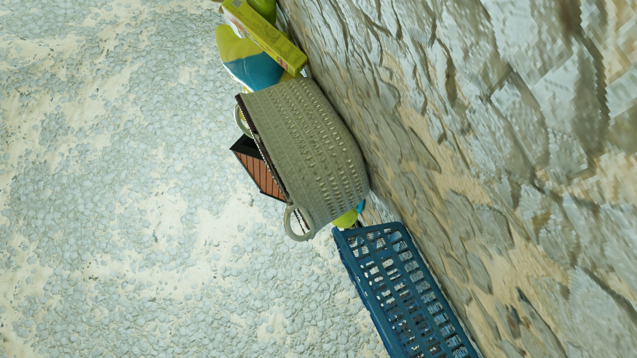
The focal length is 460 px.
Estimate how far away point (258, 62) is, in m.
0.763
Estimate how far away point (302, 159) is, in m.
0.632
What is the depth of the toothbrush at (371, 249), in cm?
105.8
